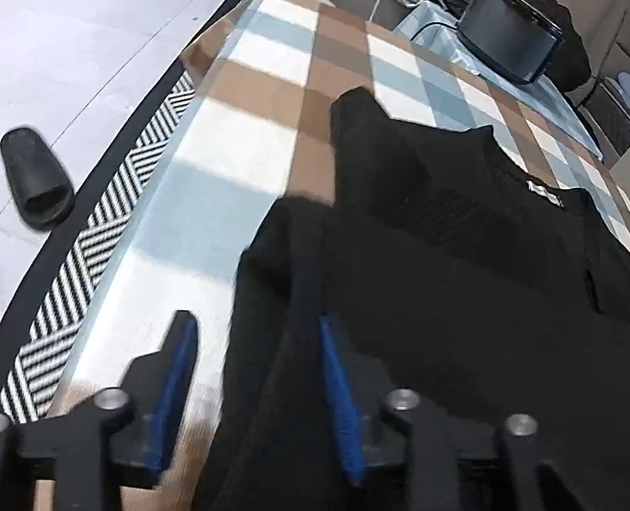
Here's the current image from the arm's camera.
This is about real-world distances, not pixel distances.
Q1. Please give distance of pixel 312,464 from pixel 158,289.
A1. approx. 11.3 cm

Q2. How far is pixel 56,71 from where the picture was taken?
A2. approx. 95.5 cm

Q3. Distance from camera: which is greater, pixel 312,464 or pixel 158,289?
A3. pixel 158,289

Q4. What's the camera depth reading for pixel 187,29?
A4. approx. 134.5 cm

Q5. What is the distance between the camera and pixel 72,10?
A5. approx. 117.1 cm

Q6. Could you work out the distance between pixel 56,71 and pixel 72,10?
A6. approx. 49.4 cm

